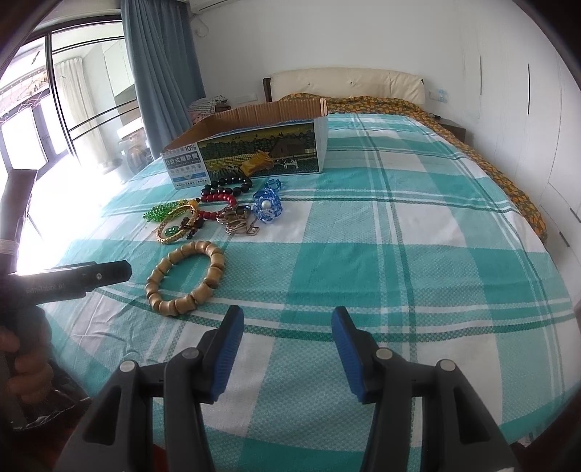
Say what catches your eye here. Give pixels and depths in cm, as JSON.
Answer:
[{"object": "teal-and-white plaid bedsheet", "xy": [399, 254], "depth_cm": 18.5}, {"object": "headboard", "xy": [345, 83], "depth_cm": 172.4}]

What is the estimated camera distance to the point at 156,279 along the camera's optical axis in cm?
19.9

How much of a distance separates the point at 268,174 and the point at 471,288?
0.31 meters

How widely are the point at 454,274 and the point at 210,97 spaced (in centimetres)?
298.7

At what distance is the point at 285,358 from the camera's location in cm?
13.8

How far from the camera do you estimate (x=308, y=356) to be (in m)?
0.14

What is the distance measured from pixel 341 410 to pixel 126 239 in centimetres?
35.4

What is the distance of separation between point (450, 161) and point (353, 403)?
0.43 m

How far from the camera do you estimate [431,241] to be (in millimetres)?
189

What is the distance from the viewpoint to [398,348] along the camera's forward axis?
0.13 m

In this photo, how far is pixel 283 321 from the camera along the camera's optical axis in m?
0.16

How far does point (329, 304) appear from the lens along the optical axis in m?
0.16

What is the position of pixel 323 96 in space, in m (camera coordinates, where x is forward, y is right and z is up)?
(1.834, 0.376, 1.555)

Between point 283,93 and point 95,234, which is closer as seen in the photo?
point 95,234

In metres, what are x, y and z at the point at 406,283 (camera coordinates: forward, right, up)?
(0.162, 0.098, -0.026)

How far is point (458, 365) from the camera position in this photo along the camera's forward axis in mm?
104

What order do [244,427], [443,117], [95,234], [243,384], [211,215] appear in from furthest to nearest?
[443,117] → [95,234] → [211,215] → [243,384] → [244,427]
